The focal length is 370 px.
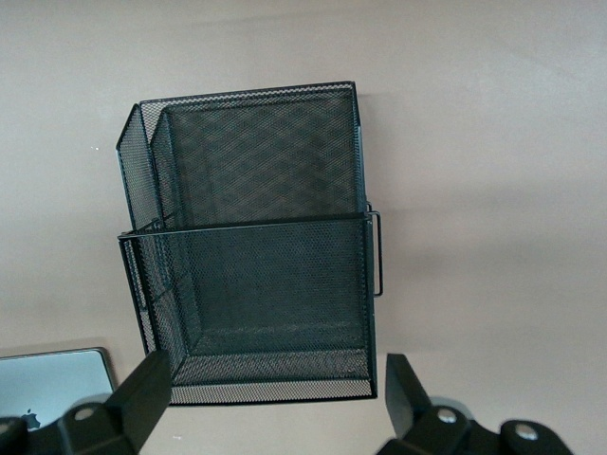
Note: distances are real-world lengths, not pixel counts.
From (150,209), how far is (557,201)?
1.689ft

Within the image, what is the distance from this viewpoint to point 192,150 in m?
0.489

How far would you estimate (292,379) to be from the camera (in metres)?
0.420

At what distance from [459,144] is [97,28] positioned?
1.587 feet

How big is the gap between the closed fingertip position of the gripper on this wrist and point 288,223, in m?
0.195

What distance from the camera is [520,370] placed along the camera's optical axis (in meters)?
0.544

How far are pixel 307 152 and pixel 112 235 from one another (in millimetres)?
303

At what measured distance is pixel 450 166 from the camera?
1.568 feet

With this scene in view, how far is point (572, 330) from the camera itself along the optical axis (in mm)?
524

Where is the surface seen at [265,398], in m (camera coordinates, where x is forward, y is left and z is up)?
(0.401, 0.045, -0.186)

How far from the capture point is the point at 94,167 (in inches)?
19.70

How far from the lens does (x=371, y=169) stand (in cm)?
48.4

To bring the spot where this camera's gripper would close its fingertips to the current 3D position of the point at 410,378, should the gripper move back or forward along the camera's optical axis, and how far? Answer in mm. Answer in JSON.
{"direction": "back", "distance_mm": 37}

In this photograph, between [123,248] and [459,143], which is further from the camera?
[459,143]

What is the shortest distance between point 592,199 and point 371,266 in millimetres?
341

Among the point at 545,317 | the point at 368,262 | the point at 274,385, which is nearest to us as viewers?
the point at 368,262

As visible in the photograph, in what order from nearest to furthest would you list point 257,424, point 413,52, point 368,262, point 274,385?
point 368,262 → point 274,385 → point 413,52 → point 257,424

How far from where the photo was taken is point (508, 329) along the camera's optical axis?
52.8 centimetres

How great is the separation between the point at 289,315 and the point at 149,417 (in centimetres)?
40.8

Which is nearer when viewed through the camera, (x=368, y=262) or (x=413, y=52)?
(x=368, y=262)

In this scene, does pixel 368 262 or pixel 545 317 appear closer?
pixel 368 262

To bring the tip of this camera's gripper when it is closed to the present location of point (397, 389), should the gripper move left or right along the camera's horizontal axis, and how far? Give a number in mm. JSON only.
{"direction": "right", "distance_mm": 43}

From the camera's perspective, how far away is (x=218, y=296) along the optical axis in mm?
531

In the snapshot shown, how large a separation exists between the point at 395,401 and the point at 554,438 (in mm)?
50

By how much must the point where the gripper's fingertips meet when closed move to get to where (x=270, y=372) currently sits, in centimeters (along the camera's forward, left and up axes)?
(27.2, 3.1, -11.1)

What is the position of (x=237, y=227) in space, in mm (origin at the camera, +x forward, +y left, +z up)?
(352, 65, 1)

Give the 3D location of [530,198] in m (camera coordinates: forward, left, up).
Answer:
(0.483, -0.298, 0.040)
